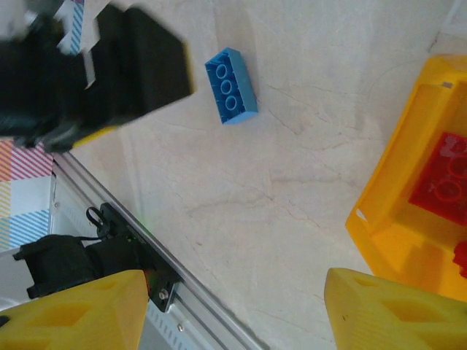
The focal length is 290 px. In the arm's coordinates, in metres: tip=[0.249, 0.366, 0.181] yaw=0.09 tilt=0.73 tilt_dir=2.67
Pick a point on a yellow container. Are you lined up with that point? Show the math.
Yellow container: pixel (406, 242)
Where the gripper would land, going straight down: (351, 210)
Gap right in the picture ≈ 0.032 m
Gap up in the picture ≈ -0.019 m
Picture right, in the arm's axes = (cos(yaw), sin(yaw)) = (cos(0.09), sin(0.09)) = (0.996, 0.090)
Picture up, in the arm's axes = (-sin(yaw), cos(yaw)) = (-0.090, 0.996)
Move = gap right × picture right + gap up × picture up = 0.032 × (0.996, 0.090) + (-0.019) × (-0.090, 0.996) = (0.034, -0.016) m
Target = tip + move = (0.249, 0.366) + (0.034, -0.016) = (0.283, 0.350) m
Length of the move = √(0.034² + (-0.016)²) = 0.038 m
Lined up (within 0.02 m)? 0.038 ≥ 0.02, so no
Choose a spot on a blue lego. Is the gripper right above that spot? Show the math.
Blue lego: pixel (229, 79)
Where the gripper would land, going straight down: (351, 210)
Gap right in the picture ≈ -0.116 m
Gap up in the picture ≈ 0.109 m
Picture right, in the arm's axes = (cos(yaw), sin(yaw)) = (cos(0.09), sin(0.09)) = (0.996, 0.090)
Picture up, in the arm's axes = (-sin(yaw), cos(yaw)) = (-0.090, 0.996)
Move = gap right × picture right + gap up × picture up = -0.116 × (0.996, 0.090) + 0.109 × (-0.090, 0.996) = (-0.125, 0.098) m
Target = tip + move = (0.249, 0.366) + (-0.125, 0.098) = (0.124, 0.464) m
Length of the move = √((-0.125)² + 0.098²) = 0.159 m
Lined up (within 0.02 m)? 0.159 ≥ 0.02, so no
